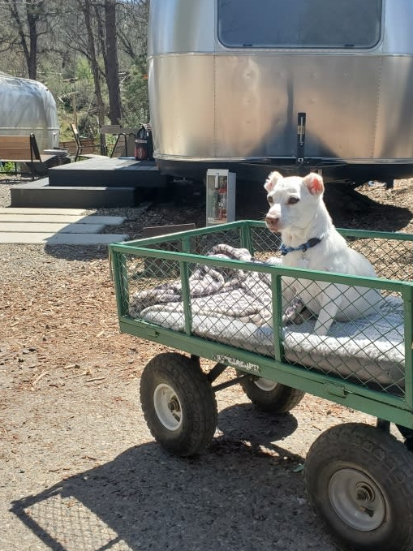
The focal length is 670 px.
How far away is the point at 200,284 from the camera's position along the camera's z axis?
3639 millimetres

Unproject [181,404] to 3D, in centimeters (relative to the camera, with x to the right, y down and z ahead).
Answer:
(-13, 67, 349)

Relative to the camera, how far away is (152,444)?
3863mm

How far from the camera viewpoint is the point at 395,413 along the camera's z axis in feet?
8.00

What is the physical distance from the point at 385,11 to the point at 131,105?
2148 cm

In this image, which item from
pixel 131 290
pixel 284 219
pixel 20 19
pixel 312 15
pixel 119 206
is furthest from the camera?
pixel 20 19

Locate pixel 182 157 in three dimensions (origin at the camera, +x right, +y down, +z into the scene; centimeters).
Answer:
(-30, -150, 857)

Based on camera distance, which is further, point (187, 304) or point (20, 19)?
point (20, 19)

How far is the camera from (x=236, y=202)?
1064cm

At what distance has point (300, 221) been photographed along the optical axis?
329 centimetres

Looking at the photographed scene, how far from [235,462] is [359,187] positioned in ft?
32.0

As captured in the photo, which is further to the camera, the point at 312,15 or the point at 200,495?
the point at 312,15

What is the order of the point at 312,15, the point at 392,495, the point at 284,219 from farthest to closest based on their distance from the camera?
the point at 312,15
the point at 284,219
the point at 392,495

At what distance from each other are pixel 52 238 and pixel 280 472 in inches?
243

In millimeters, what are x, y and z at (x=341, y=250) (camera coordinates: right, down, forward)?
(683, -127, 3375)

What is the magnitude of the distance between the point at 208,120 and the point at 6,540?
616 cm

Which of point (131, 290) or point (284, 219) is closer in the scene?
point (284, 219)

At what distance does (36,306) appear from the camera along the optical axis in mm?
6631

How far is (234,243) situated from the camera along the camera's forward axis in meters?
6.29

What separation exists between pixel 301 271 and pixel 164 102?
6.23 meters

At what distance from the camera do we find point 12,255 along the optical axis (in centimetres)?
833

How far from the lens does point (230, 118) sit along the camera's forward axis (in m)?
8.16

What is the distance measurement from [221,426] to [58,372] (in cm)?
154
